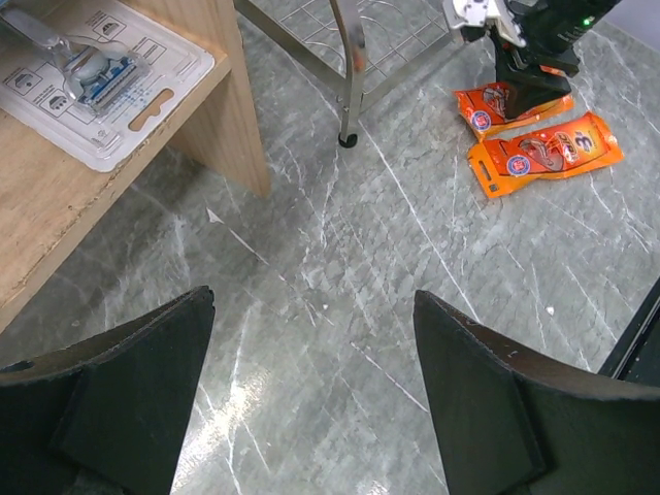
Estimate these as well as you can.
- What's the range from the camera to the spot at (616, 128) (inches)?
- Its depth is about 20.4 inches.
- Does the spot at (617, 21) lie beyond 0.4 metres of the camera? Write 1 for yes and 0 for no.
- 1
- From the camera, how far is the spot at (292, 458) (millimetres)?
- It's 378 millimetres away.
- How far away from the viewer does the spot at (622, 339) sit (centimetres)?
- The depth is 42.7 centimetres.
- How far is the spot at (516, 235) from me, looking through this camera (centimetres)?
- 46.3 centimetres from the camera.
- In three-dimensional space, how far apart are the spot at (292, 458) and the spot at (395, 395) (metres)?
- I get 0.115 metres.
